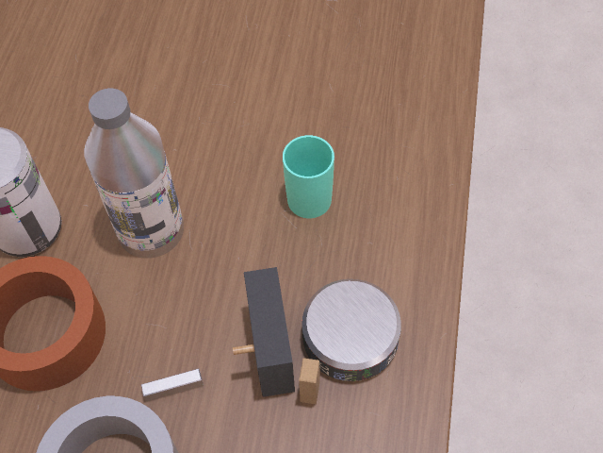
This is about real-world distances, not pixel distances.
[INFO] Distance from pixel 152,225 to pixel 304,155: 15.8 centimetres
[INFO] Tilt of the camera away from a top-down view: 30 degrees
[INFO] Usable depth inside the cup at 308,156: 6.7 centimetres
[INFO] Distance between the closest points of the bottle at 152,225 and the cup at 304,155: 10.0 centimetres
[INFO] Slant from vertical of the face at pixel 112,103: 90 degrees
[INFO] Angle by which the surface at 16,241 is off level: 90 degrees
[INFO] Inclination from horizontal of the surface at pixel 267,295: 0 degrees
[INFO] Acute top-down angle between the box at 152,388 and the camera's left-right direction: 16 degrees
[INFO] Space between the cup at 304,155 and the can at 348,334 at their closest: 8.4 centimetres
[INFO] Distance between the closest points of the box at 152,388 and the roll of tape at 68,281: 5.4 centimetres
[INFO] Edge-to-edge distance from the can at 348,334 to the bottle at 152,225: 14.5 centimetres
